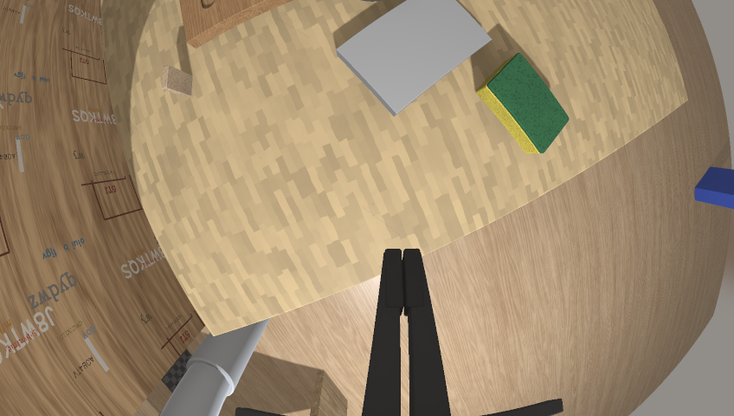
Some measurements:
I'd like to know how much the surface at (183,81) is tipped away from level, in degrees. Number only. 90
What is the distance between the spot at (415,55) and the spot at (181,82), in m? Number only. 0.278
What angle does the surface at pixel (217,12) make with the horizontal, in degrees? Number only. 0
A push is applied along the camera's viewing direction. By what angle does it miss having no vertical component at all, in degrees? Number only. 80
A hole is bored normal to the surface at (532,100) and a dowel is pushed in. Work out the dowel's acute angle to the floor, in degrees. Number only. 90
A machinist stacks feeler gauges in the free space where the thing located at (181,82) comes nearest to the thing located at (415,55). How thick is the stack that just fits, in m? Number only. 0.191
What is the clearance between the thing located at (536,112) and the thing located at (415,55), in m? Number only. 0.032
